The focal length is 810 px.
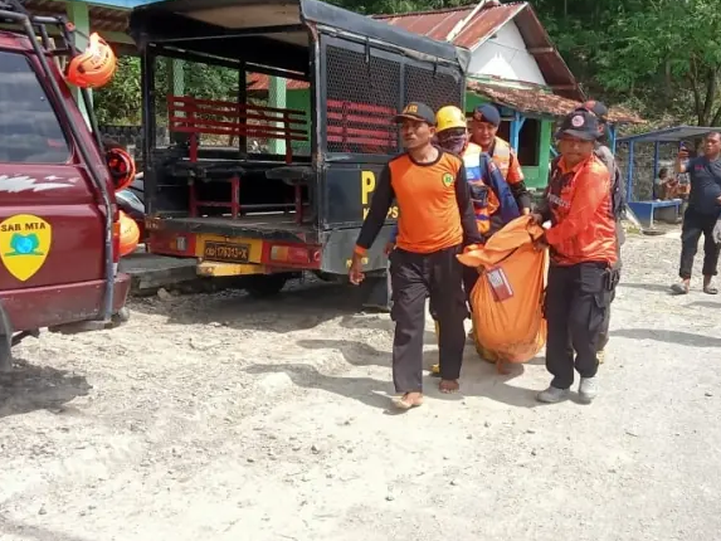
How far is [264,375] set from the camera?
5141 mm

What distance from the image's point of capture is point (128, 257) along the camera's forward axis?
27.1 ft

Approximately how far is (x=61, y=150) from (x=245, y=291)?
4.18m

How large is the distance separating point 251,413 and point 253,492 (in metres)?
1.01

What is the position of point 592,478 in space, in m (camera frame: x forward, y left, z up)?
(3.78, -1.10, -0.99)

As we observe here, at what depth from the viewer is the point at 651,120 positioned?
2574cm

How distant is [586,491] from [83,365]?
323cm

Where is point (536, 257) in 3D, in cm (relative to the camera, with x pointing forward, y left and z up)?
(508, -112, 8)

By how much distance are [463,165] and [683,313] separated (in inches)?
156

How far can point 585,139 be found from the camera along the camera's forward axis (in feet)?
14.8

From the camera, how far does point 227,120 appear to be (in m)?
7.75

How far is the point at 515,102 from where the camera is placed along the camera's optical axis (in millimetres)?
15012

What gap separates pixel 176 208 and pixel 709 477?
500 centimetres

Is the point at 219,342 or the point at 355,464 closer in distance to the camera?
the point at 355,464

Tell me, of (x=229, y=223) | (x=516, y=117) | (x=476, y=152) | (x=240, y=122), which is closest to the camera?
(x=476, y=152)

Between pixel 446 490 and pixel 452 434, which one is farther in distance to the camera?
pixel 452 434

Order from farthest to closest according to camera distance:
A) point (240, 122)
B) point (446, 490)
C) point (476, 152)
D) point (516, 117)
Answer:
1. point (516, 117)
2. point (240, 122)
3. point (476, 152)
4. point (446, 490)

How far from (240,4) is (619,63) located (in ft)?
65.0

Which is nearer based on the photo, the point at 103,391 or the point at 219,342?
the point at 103,391

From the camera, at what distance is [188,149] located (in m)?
7.32

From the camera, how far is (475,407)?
4.78m

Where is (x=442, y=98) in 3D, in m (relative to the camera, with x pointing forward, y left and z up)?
(7.53, -0.77, 1.61)

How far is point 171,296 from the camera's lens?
7553 mm
